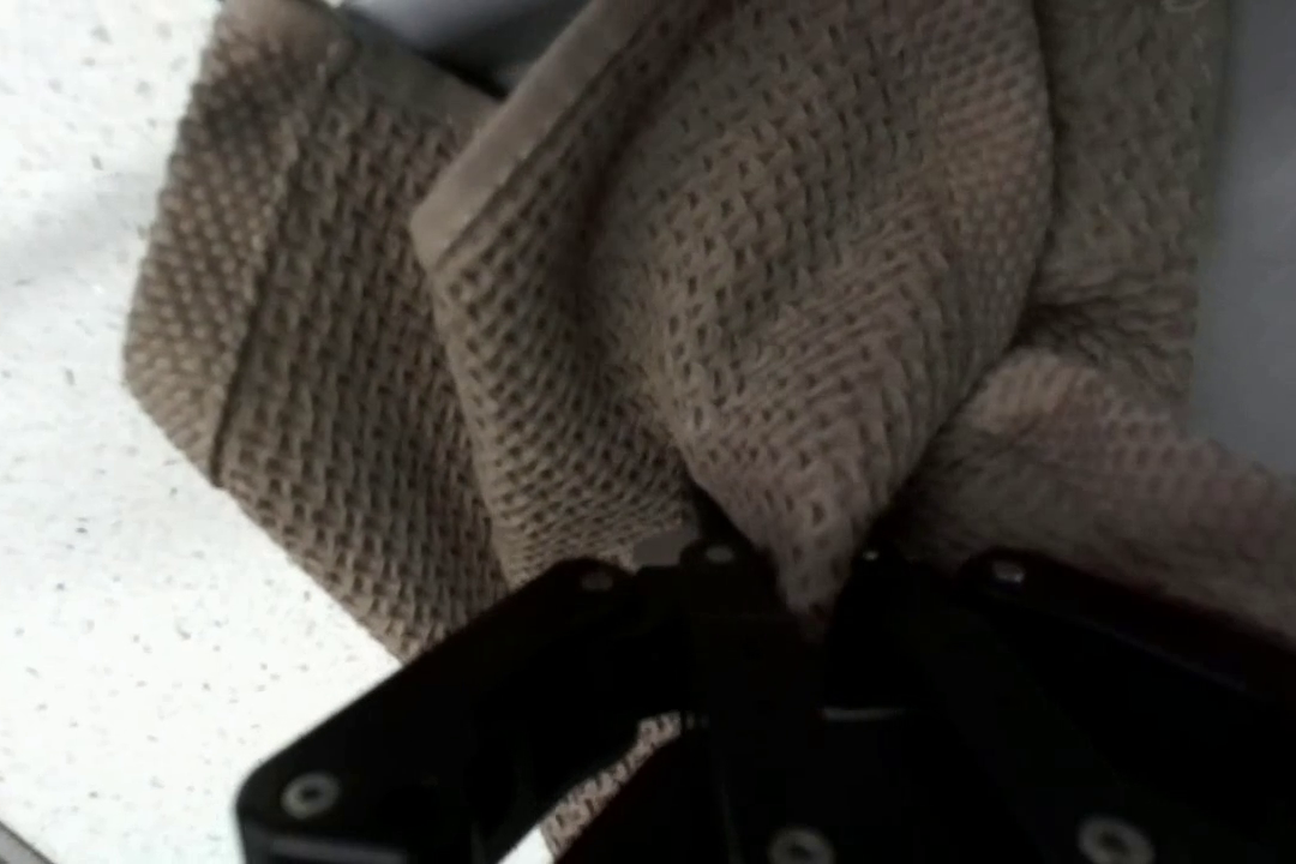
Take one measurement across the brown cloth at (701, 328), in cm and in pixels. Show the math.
Actual size ~ 15.9 cm
Endpoints: (130, 328), (1191, 328)
Apparent size = 1191 - 130 = 1061 px
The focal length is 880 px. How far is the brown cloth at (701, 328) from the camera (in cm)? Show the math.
Distance from the camera = focal length * actual size / apparent size = 880 * 15.9 / 1061 = 13.2 cm
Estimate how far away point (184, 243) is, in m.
0.126
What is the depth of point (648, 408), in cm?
14.3
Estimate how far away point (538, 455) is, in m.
0.144
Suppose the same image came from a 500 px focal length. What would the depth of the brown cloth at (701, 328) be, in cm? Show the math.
Distance from the camera = focal length * actual size / apparent size = 500 * 15.9 / 1061 = 7.5 cm
